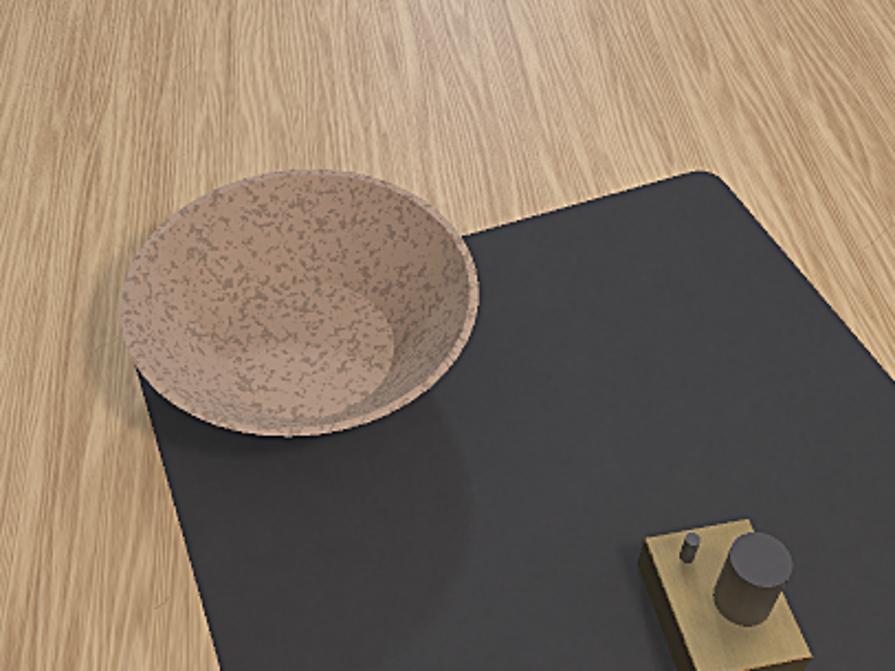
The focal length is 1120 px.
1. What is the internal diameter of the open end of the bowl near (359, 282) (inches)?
Approx. 6 inches
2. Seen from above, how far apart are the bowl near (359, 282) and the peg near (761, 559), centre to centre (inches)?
Approx. 9 inches
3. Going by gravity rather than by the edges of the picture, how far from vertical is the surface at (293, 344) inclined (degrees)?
Approx. 90 deg
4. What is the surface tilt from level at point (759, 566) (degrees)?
Approx. 0 deg
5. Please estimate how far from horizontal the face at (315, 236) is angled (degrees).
Approx. 50 deg
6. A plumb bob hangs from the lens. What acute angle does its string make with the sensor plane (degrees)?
Approx. 50 deg
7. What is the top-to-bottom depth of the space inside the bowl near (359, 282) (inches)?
Approx. 2 inches
